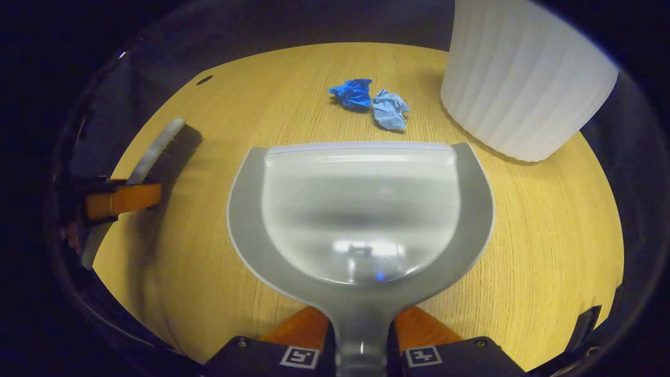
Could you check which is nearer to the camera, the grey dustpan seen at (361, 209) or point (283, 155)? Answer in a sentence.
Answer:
Between the grey dustpan seen at (361, 209) and point (283, 155), the one closer to the camera is the grey dustpan seen at (361, 209).
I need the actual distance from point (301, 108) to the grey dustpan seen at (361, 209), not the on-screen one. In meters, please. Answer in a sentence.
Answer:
Measured point to point, point (301, 108) and the grey dustpan seen at (361, 209) are 0.173 meters apart.
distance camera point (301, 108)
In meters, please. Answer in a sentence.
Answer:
From where the picture was taken, point (301, 108) is about 0.247 meters away.
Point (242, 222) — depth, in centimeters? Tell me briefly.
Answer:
Measured from the camera, point (242, 222) is 14.5 centimeters away.
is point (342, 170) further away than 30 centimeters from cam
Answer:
No.
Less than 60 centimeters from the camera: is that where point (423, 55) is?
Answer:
Yes.
